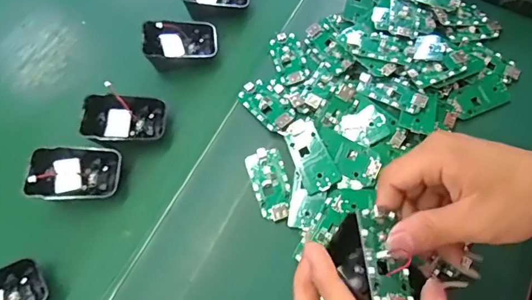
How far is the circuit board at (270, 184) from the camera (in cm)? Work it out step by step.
Endpoints: (259, 147), (282, 219)
True size ≈ 6.6 cm
Apparent size = √((282 − 259)² + (219 − 147)²) = 76 px
Focal length ≈ 430 px
Distance from the camera = focal length × true size ÷ apparent size = 430 × 6.6 ÷ 76 = 37.3 cm
